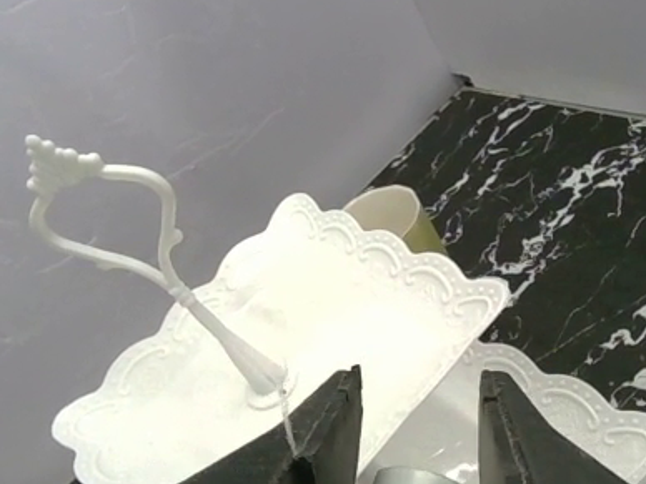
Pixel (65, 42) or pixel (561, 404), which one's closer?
pixel (561, 404)
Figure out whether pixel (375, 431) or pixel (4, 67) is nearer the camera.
pixel (375, 431)
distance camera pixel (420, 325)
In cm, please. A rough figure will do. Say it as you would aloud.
twenty-five centimetres
